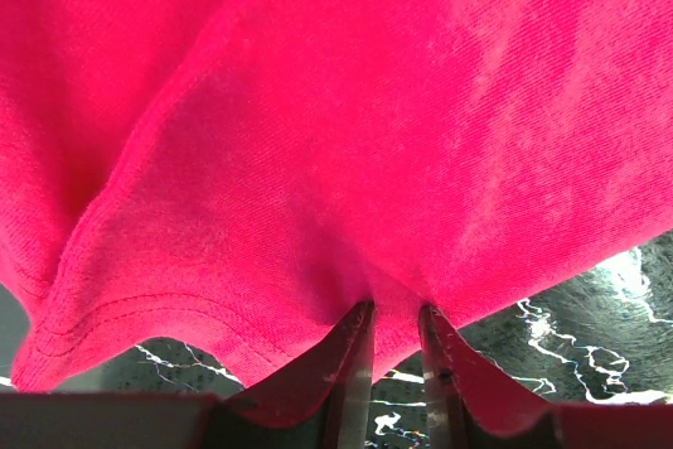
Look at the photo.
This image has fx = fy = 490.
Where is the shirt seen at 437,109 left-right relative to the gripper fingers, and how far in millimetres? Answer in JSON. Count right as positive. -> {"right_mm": 9}
